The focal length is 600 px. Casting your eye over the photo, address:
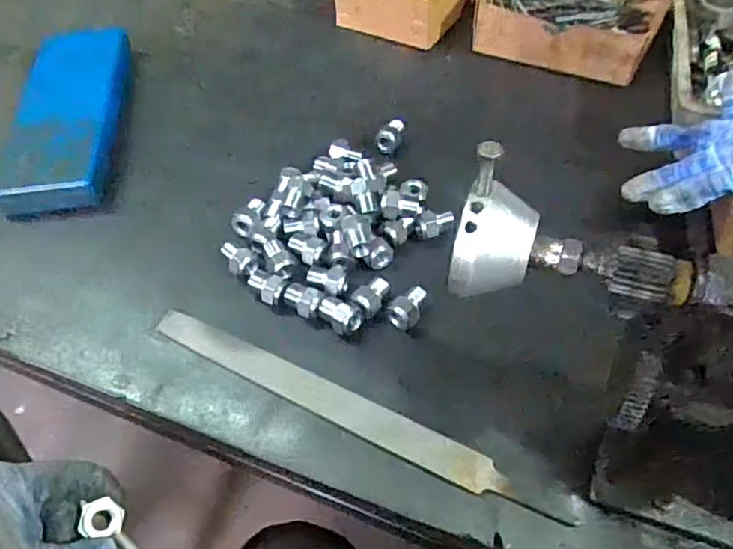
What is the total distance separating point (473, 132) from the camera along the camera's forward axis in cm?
57.8

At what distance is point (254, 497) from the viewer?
2.992 ft

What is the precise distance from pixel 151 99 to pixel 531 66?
15.01 inches

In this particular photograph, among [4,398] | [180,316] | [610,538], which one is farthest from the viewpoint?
[4,398]

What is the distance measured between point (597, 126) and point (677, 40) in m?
0.093

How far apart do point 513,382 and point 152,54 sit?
0.506m

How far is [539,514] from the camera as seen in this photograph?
0.357 meters

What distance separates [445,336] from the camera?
42.1cm

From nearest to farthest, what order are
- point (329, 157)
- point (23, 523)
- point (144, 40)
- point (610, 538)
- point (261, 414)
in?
1. point (23, 523)
2. point (610, 538)
3. point (261, 414)
4. point (329, 157)
5. point (144, 40)

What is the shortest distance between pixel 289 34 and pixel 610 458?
0.543 metres

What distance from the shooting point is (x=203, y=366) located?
0.419 m

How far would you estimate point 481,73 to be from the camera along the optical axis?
24.22 inches

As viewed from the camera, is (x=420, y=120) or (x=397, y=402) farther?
(x=420, y=120)

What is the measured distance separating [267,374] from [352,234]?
0.121m

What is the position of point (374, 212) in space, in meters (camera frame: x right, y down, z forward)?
(0.006, -0.048, 0.462)

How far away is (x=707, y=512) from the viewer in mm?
349

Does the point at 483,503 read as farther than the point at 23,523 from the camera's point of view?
Yes

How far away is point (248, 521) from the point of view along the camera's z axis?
0.904 meters

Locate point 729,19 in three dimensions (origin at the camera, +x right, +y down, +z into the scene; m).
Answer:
(0.338, -0.238, 0.578)

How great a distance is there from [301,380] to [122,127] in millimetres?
323

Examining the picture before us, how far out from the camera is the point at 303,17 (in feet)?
2.269

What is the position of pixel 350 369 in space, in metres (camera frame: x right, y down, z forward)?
(-0.012, 0.067, 0.421)

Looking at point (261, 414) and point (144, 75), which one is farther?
point (144, 75)
